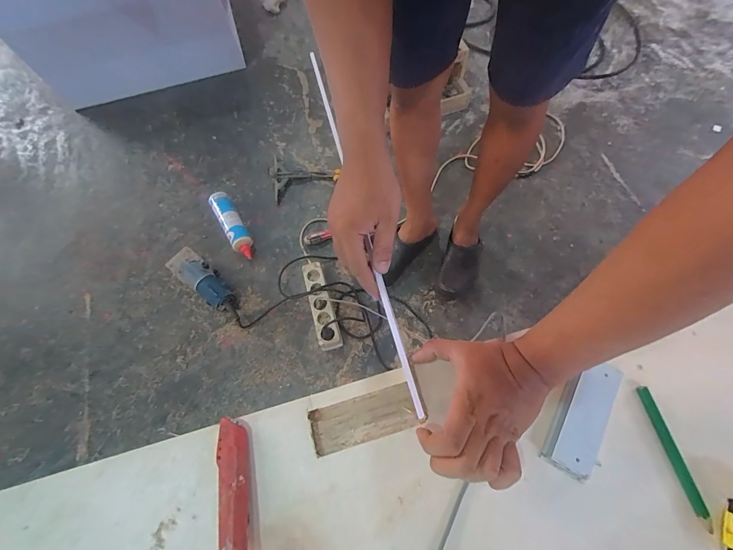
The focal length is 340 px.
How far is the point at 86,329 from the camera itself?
3.448ft

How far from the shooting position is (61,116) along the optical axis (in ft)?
4.73

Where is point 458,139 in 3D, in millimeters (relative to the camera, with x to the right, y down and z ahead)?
(351, -515, 1296)

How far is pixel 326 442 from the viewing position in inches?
15.22

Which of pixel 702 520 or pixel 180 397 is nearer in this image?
pixel 702 520

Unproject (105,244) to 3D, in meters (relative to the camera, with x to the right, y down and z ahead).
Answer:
(-0.894, -0.106, 1.169)

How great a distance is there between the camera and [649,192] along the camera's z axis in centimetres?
117.5

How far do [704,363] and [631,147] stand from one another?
1161 millimetres

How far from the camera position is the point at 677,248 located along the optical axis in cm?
21.5

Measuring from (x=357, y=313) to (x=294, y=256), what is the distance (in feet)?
0.94

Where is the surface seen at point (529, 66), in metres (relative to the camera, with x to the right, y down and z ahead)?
(0.251, -0.322, 0.527)

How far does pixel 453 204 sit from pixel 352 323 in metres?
0.54

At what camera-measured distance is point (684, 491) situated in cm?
34.4

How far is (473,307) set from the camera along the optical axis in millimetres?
1021

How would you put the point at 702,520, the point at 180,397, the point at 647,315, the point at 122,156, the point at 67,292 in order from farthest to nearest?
the point at 122,156 → the point at 67,292 → the point at 180,397 → the point at 702,520 → the point at 647,315

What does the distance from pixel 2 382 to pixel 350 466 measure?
1236mm

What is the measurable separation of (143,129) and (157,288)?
2.549ft

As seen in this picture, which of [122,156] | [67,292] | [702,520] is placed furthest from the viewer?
[122,156]

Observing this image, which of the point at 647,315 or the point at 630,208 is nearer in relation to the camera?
the point at 647,315

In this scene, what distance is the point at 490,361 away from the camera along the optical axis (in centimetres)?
35.2

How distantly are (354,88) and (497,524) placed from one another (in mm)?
473

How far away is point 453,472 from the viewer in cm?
31.8

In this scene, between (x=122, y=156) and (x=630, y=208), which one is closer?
(x=630, y=208)
